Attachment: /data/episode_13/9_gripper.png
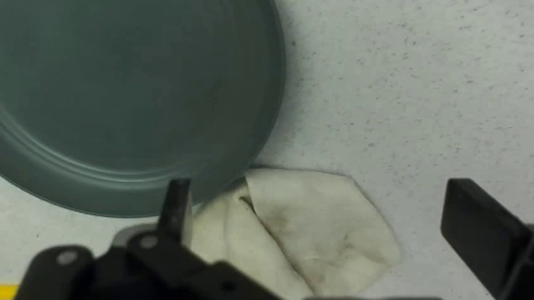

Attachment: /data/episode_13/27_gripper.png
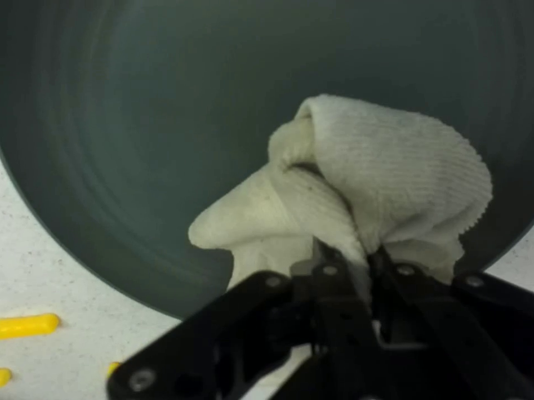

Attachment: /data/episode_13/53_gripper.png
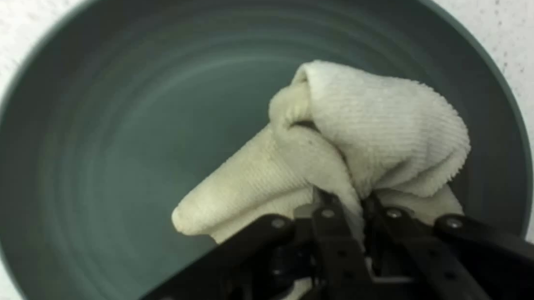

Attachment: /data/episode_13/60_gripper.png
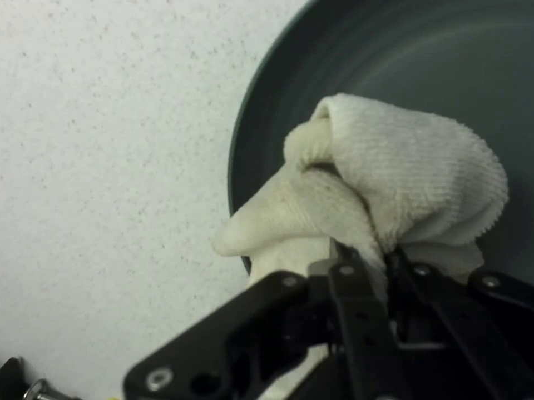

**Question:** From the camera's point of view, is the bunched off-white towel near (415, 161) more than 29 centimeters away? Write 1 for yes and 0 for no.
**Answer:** 0

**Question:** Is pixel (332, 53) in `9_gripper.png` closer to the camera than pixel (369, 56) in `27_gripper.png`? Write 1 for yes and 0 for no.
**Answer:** 0

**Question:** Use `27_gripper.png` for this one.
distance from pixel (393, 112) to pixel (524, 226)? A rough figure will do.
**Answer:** About 12 centimeters.

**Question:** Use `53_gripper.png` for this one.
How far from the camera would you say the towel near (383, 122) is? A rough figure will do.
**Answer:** About 13 centimeters.

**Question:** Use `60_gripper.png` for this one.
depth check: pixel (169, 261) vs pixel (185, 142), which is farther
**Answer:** Pixel (169, 261).

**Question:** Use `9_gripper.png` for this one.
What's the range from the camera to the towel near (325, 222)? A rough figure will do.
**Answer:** About 39 centimeters.

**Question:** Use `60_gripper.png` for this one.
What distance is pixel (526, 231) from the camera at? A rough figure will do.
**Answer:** About 20 centimeters.

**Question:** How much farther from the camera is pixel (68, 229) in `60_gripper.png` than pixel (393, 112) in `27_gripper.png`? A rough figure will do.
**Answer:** 19 centimeters.

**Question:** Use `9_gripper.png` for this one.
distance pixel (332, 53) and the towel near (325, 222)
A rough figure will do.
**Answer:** About 14 centimeters.

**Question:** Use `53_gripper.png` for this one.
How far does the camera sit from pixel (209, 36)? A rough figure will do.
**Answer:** About 16 centimeters.

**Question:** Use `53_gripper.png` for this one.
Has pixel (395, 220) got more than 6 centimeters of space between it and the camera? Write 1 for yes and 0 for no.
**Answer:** 1

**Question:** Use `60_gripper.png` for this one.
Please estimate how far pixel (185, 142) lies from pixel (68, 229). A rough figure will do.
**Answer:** About 14 centimeters.

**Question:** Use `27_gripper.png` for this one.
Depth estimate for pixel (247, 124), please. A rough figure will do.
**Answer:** About 21 centimeters.

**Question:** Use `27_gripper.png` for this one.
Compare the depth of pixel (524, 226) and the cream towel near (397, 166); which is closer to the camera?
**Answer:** The cream towel near (397, 166).

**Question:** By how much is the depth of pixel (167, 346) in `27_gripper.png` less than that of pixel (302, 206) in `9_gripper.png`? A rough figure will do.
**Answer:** 29 centimeters.

